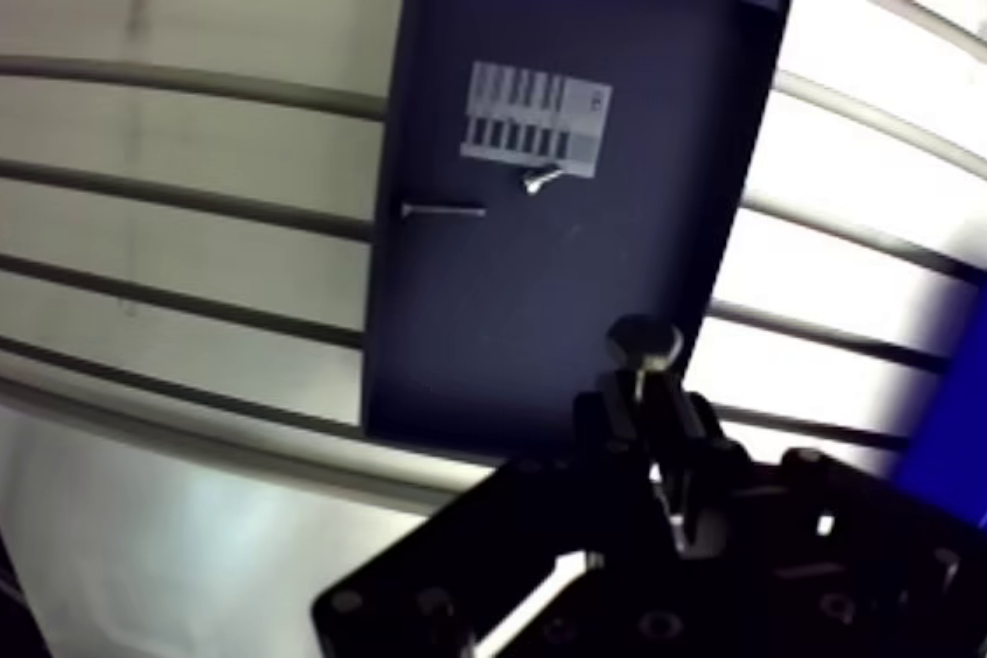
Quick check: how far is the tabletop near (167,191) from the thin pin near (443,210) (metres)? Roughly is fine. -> 0.12 m or so.
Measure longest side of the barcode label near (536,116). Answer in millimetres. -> 50 mm end to end.
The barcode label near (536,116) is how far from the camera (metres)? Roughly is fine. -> Looks like 0.23 m.
